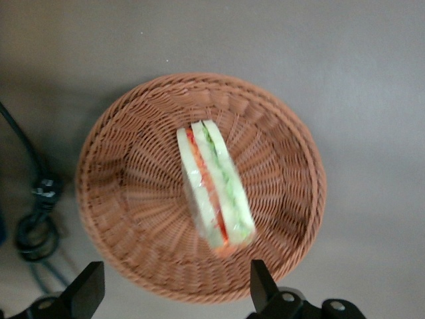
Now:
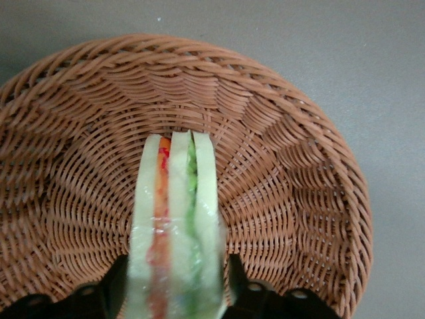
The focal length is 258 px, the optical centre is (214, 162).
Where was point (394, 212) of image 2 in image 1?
[348, 147]
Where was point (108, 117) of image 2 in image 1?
[150, 125]
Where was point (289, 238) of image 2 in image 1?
[278, 177]
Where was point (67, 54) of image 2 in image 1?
[127, 96]
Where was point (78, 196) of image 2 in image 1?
[142, 177]
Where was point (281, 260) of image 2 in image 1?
[277, 192]
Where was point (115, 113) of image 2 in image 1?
[154, 122]
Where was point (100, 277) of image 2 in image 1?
[165, 225]
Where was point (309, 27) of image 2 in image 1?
[259, 42]
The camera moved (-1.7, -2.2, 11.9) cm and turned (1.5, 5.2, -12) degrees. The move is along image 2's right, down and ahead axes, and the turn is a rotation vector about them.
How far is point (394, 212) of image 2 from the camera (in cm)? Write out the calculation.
Same point in image 1: (348, 147)
Lens distortion: small
Without the rotation = (348, 147) rotated by (-1.5, -5.2, 12) degrees = (319, 179)
Shift in x = 319 - 394 = -75 px
Pixels from centre = 319 - 214 = 105 px
Depth = (focal length * move right - pixels from centre * move ahead) / shift = (258 * (-1.7) - 105 * 11.9) / (-75) = (-438.6 - 1249.5) / (-75) = -1688.1 / (-75) = 22.5 cm
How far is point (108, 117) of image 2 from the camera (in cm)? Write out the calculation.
Same point in image 1: (150, 125)
Lens distortion: small
Without the rotation = (150, 125) rotated by (-1.5, -5.2, 12) degrees = (134, 116)
Shift in x = 134 - 108 = 26 px
Pixels from centre = 134 - 214 = -80 px
Depth = (focal length * move right - pixels from centre * move ahead) / shift = (258 * (-1.7) - (-80) * 11.9) / 26 = (-438.6 - (-952)) / 26 = 513.4 / 26 = 19.7 cm
